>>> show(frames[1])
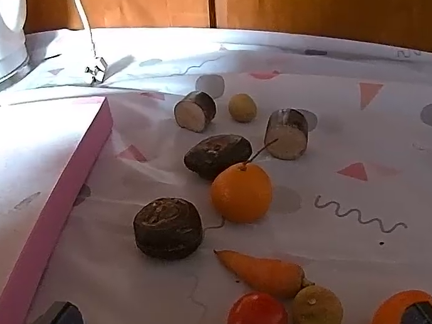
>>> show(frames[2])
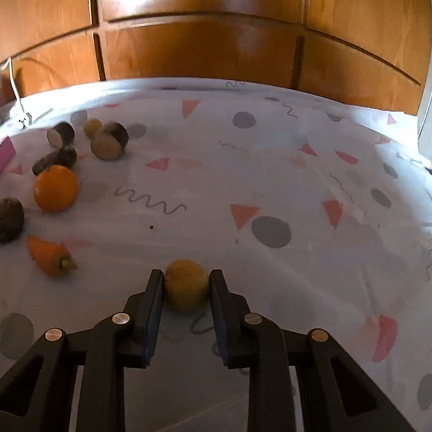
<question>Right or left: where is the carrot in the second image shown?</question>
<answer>Left.</answer>
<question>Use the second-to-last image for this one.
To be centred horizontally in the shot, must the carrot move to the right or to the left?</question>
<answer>Left.</answer>
